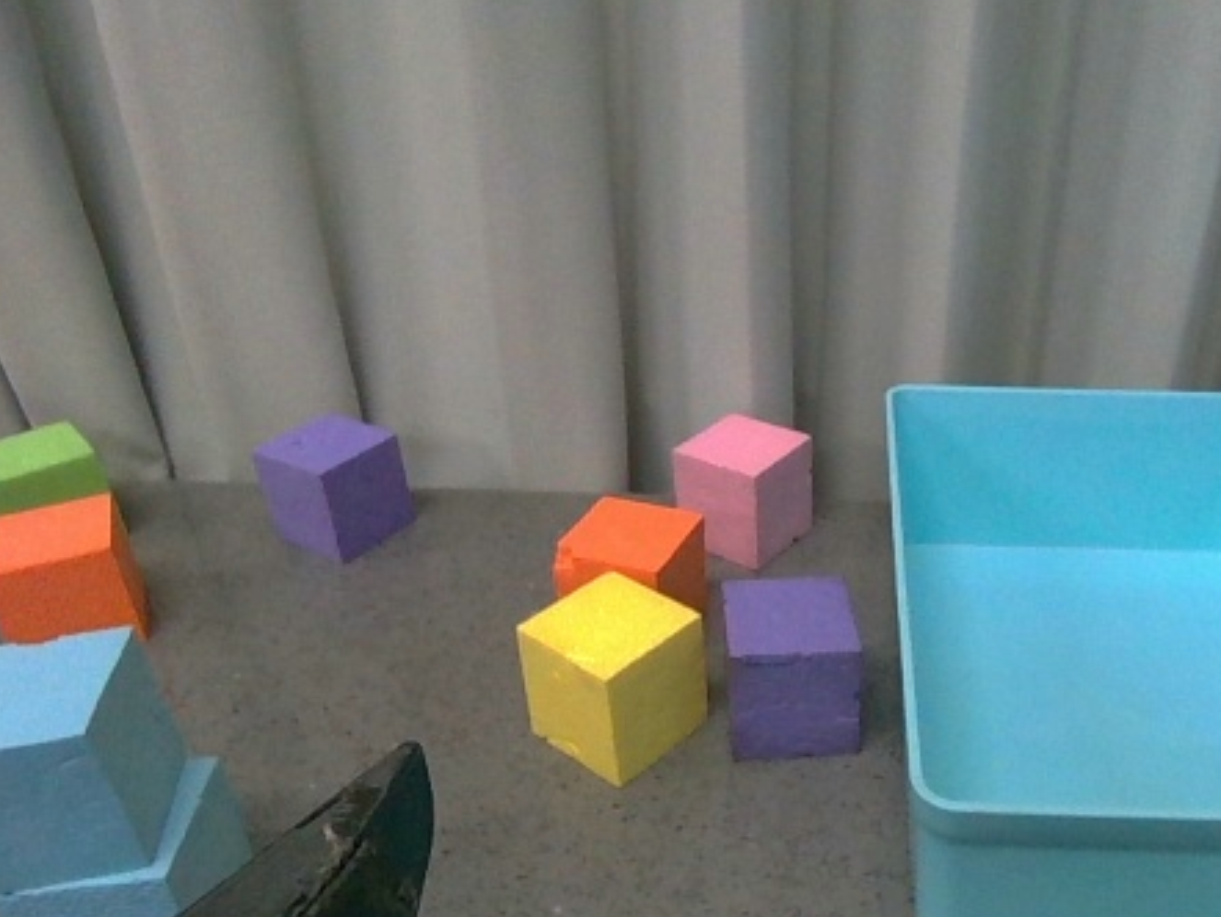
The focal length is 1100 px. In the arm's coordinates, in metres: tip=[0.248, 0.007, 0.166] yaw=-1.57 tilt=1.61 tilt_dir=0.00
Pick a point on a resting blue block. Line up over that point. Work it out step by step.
Resting blue block: pixel (37, 763)
Spot straight below the gripper: below the image
Gap right in the image ≈ -0.237 m
Gap up in the image ≈ 0.183 m
Image right, in the arm's axes = (cos(yaw), sin(yaw)) = (cos(-1.57), sin(-1.57)) = (0.001, -1.000)
Image up, in the arm's axes = (-sin(yaw), cos(yaw)) = (1.000, 0.001)
Move = gap right × image right + gap up × image up = -0.237 × (0.001, -1.000) + 0.183 × (1.000, 0.001) = (0.183, 0.237) m
Target = tip + move = (0.248, 0.007) + (0.183, 0.237) = (0.431, 0.244) m
Distance to move = √(0.183² + 0.237²) = 0.299 m
Already lined up (within 0.02 m)? 0.299 ≥ 0.02, so no
